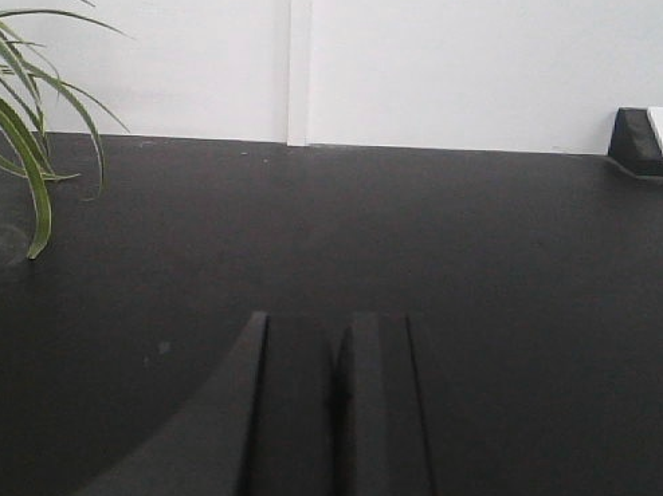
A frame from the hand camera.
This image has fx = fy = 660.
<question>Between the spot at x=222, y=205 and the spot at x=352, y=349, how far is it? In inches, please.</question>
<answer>Around 22.9 in, point to point.</answer>
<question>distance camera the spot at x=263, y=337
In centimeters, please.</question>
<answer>Maybe 10.9 cm.</answer>
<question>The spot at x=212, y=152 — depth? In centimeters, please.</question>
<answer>Maybe 83.1 cm.</answer>
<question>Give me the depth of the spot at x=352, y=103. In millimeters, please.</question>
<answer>The camera is 869 mm from the spot at x=352, y=103.</answer>
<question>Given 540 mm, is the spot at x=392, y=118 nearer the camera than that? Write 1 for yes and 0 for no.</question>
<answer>0</answer>
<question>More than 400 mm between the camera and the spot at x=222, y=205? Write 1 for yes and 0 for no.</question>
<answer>1</answer>
